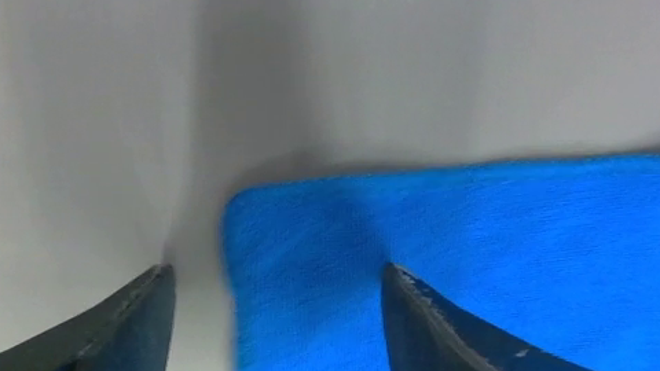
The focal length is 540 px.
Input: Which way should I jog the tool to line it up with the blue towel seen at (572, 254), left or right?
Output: Right for the blue towel seen at (572, 254).
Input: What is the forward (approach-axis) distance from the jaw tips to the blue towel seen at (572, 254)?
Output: The blue towel seen at (572, 254) is 0.012 m ahead.
